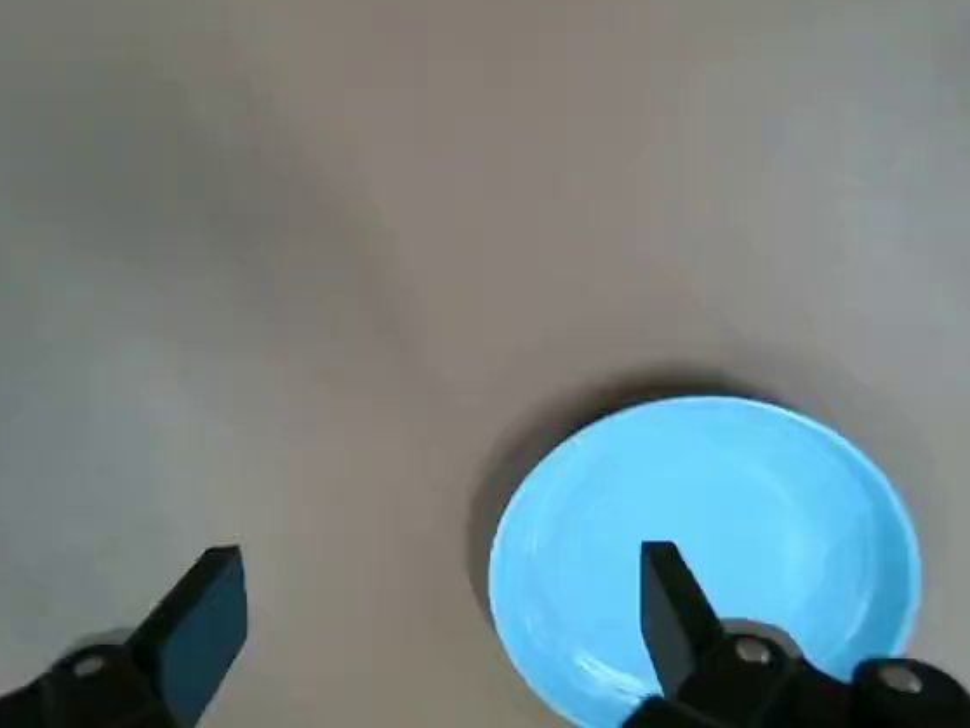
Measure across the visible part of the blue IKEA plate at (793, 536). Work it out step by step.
Real size ≈ 19.4 cm
Edge pixels: (490, 594), (903, 508)
Size in the image = √((903 - 490)² + (594 - 508)²) = 422 px
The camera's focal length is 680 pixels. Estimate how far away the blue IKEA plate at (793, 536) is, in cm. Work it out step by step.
Distance from the camera = focal length × real size / size in the image = 680 × 19.4 / 422 = 31.3 cm
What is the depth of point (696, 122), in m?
0.29
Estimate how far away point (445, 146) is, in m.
0.30
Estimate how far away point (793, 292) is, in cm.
30.4
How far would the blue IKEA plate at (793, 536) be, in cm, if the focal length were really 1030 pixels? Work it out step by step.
Distance from the camera = focal length × real size / size in the image = 1030 × 19.4 / 422 = 47.4 cm
